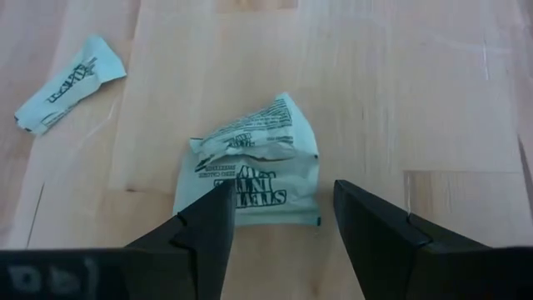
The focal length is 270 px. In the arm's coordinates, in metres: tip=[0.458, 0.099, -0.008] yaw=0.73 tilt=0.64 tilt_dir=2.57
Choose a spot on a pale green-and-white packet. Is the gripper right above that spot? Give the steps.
Pale green-and-white packet: pixel (250, 172)
Where the gripper would land: (291, 194)
Offset right in the image ~ -0.016 m
Offset up in the image ~ 0.009 m
Image right, in the arm's axes = (cos(yaw), sin(yaw)) = (cos(0.73), sin(0.73)) = (0.745, 0.667)
Image up, in the arm's axes = (-sin(yaw), cos(yaw)) = (-0.667, 0.745)
Move = offset right * image right + offset up * image up = -0.016 * (0.745, 0.667) + 0.009 * (-0.667, 0.745) = (-0.018, -0.004) m
New position = tip + move = (0.458, 0.099) + (-0.018, -0.004) = (0.440, 0.095) m
Length of the move = sqrt((-0.018)**2 + (-0.004)**2) = 0.018 m
Lined up (within 0.02 m)? 0.018 < 0.02, so yes
